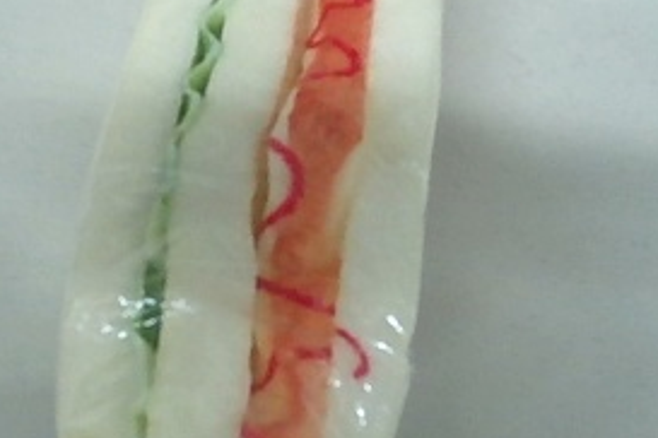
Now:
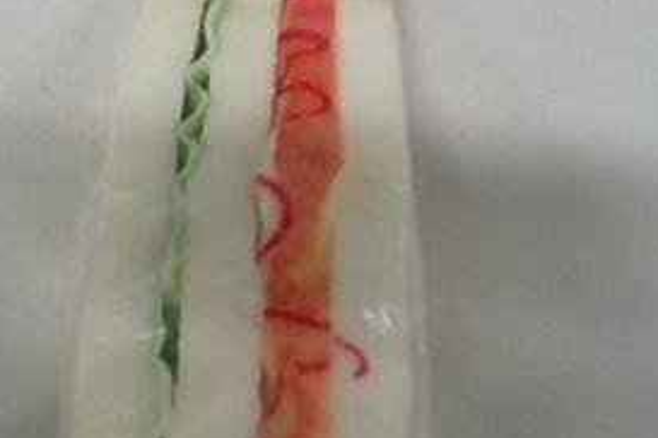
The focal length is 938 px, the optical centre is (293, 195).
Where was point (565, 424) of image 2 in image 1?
[615, 334]
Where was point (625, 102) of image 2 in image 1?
out of view
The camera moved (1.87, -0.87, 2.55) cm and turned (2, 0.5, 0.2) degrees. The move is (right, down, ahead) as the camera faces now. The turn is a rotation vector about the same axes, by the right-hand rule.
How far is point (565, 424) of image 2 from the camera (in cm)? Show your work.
Match in image 1: (615, 334)
Lens distortion: small
Without the rotation = (615, 334) rotated by (-2, -0.5, -0.2) degrees = (608, 366)
Parallax in y = 366 − 424 = -58 px
Pixels from centre = 366 − 195 = 171 px
Depth = (focal length × move down − pixels from centre × move ahead) ÷ parallax = (938 × (-0.87) − 171 × 2.55) ÷ (-58) = (-816.06 − 436.05) ÷ (-58) = -1252.11 ÷ (-58) = 21.6 cm
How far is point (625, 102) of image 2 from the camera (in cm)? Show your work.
Match in image 1: out of view, so can't triangulate
Estimated depth ≈ 19.7 cm
